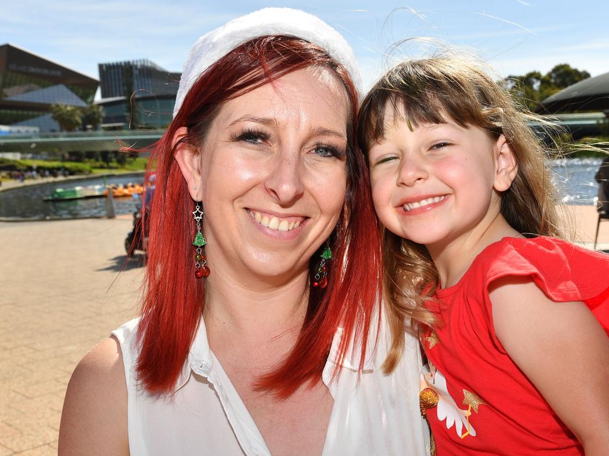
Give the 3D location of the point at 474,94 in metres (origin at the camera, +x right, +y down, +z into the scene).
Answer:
(0.62, -0.49, 2.02)

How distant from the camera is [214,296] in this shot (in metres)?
1.98

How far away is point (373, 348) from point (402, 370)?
129 millimetres

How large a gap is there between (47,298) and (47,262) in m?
3.47

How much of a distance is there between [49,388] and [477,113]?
4.52 meters

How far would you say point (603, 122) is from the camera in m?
10.9

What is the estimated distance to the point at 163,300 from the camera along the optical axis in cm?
189

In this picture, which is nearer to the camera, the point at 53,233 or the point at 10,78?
the point at 53,233

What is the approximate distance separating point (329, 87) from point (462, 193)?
0.59 m

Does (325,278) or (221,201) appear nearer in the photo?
(221,201)

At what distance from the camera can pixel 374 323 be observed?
2009 mm

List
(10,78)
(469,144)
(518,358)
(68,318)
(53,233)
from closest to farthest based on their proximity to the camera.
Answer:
(518,358), (469,144), (68,318), (53,233), (10,78)

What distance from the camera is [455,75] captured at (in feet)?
6.71

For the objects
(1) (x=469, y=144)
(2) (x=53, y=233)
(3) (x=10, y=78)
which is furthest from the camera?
(3) (x=10, y=78)

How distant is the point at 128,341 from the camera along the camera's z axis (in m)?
1.81

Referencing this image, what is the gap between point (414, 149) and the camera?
201 centimetres

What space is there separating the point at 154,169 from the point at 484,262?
121 centimetres

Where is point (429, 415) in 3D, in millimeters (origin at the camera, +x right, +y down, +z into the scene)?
(441, 665, 1968)

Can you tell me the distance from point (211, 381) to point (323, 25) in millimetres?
1211

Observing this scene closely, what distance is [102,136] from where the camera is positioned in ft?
164

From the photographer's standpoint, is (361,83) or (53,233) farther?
(53,233)

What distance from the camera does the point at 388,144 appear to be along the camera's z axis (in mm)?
2050

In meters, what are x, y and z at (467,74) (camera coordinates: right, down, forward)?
(0.61, -0.58, 2.09)
